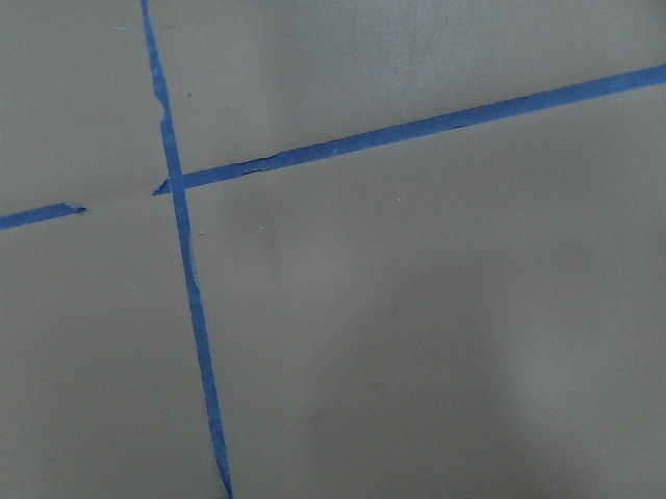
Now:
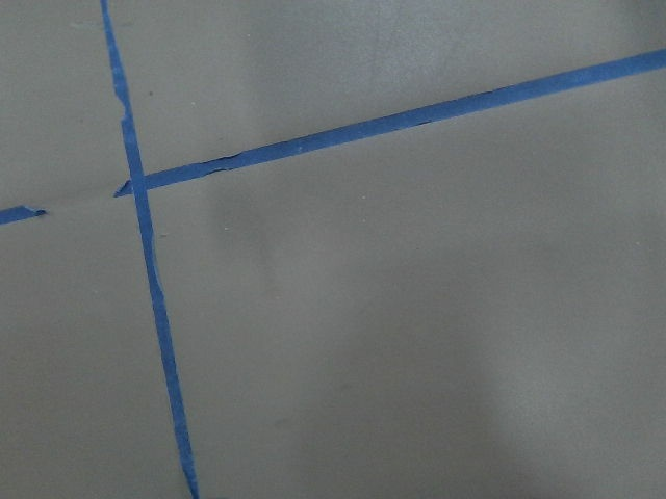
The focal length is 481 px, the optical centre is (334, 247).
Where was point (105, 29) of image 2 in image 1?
[146, 32]
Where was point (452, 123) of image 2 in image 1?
[487, 127]
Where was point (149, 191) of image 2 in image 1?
[187, 190]
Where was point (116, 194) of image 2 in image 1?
[154, 193]
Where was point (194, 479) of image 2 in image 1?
[226, 471]
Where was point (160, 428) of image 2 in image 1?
[195, 421]
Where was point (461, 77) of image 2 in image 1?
[497, 82]
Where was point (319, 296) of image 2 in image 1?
[353, 296]
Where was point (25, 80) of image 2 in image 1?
[67, 81]
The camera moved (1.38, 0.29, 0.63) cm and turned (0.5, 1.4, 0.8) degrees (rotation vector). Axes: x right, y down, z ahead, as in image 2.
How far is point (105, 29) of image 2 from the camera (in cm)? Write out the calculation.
Same point in image 1: (146, 32)
Lens distortion: small
Without the rotation = (146, 32) rotated by (-0.5, -1.4, -0.8) degrees = (130, 38)
Shift in x = 130 − 105 = 25 px
Pixels from centre = 130 − 334 = -204 px
Depth = (focal length × move right − pixels from centre × move ahead) ÷ shift = (481 × 1.38 − (-204) × 0.63) ÷ 25 = (663.78 − (-128.52)) ÷ 25 = 792.3 ÷ 25 = 31.7 cm
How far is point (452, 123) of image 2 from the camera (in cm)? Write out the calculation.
Same point in image 1: (487, 127)
Lens distortion: small
Without the rotation = (487, 127) rotated by (-0.5, -1.4, -0.8) degrees = (472, 130)
Shift in x = 472 − 452 = 20 px
Pixels from centre = 472 − 334 = 138 px
Depth = (focal length × move right − pixels from centre × move ahead) ÷ shift = (481 × 1.38 − 138 × 0.63) ÷ 20 = (663.78 − 86.94) ÷ 20 = 576.84 ÷ 20 = 28.8 cm
